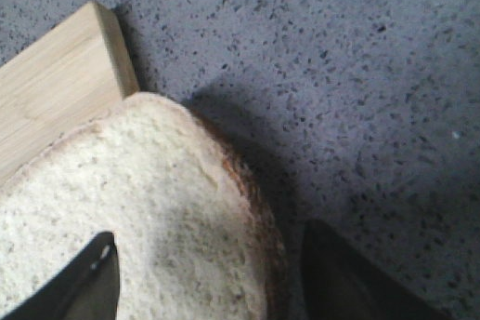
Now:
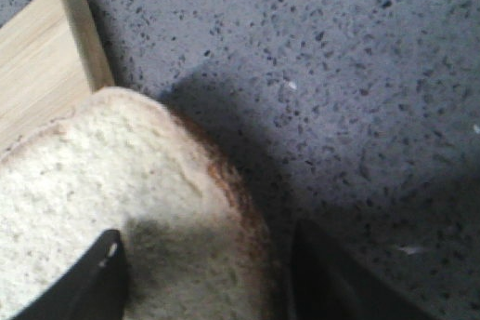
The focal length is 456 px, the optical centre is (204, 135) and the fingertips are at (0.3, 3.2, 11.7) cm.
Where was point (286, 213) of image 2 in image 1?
[291, 206]
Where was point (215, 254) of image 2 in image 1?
[227, 236]
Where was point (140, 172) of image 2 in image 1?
[164, 165]
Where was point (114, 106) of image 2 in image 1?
[144, 109]
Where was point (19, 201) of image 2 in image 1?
[58, 190]
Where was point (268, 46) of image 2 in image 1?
[279, 61]
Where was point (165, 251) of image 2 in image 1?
[183, 234]
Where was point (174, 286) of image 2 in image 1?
[190, 264]
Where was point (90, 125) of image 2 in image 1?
[123, 124]
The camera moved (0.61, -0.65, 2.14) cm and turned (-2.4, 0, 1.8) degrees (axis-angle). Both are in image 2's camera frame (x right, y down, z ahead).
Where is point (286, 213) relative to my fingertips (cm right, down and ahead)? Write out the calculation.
Same point in image 1: (291, 206)
Lens distortion: small
Without the rotation = (291, 206) rotated by (2.4, 0, -1.8) degrees = (292, 184)
Parallax in y = 184 - 213 = -29 px
Pixels from centre = 184 - 135 = 49 px
Depth = (focal length * move down - pixels from centre * move ahead) / parallax = (456 * (-0.65) - 49 * 2.14) / (-29) = (-296.4 - 104.86) / (-29) = -401.26 / (-29) = 13.8 cm
Right of the camera = (x - centre x) * depth / focal length = (286 - 204) * 13.8 / 456 = 2.5 cm
Down from the camera = (y - centre y) * depth / focal length = (213 - 135) * 13.8 / 456 = 2.4 cm
Offset = (right, down, depth) - fingertips = (2.5, 2.4, 13.8) - (0.3, 3.2, 11.7) = (2.2, -0.8, 2.1) cm
If I closed now, would that point be between the fingertips? no
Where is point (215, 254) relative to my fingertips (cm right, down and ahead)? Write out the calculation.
Same point in image 1: (227, 236)
Lens distortion: small
Without the rotation = (227, 236) rotated by (2.4, 0, -1.8) degrees = (230, 215)
Parallax in y = 215 - 254 = -39 px
Pixels from centre = 215 - 135 = 80 px
Depth = (focal length * move down - pixels from centre * move ahead) / parallax = (456 * (-0.65) - 80 * 2.14) / (-39) = (-296.4 - 171.2) / (-39) = -467.6 / (-39) = 12.0 cm
Right of the camera = (x - centre x) * depth / focal length = (215 - 204) * 12.0 / 456 = 0.3 cm
Down from the camera = (y - centre y) * depth / focal length = (254 - 135) * 12.0 / 456 = 3.1 cm
Offset = (right, down, depth) - fingertips = (0.3, 3.1, 12.0) - (0.3, 3.2, 11.7) = (0.0, -0.1, 0.3) cm
If I closed now, would that point be between the fingertips? yes
